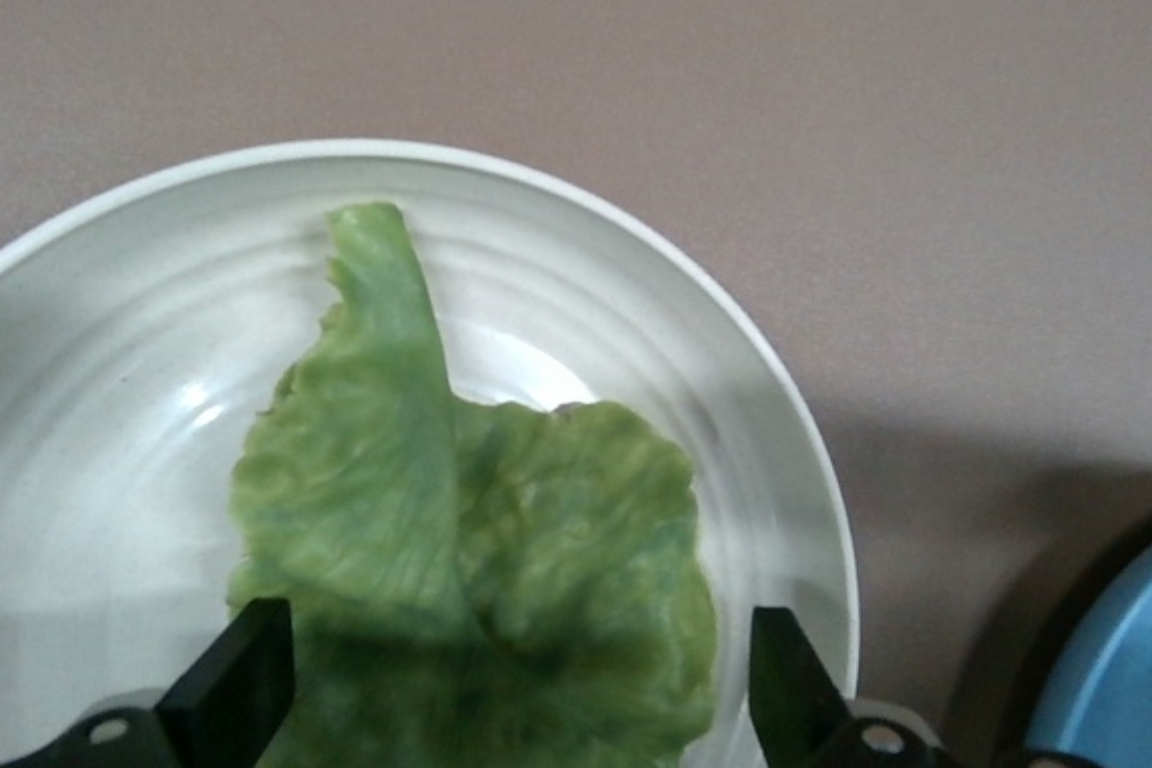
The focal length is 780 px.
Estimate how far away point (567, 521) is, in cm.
16.3
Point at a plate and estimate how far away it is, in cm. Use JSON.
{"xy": [103, 364], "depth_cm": 14.7}
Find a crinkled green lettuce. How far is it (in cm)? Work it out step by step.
Pixel: (487, 569)
Opposite edges: (234, 512), (694, 512)
Apparent size = 694 - 234 = 460 px
Real size ≈ 9.4 cm
Distance = focal length * real size / apparent size = 780 * 9.4 / 460 = 15.9 cm
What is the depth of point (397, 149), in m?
0.144
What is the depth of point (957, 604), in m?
0.204
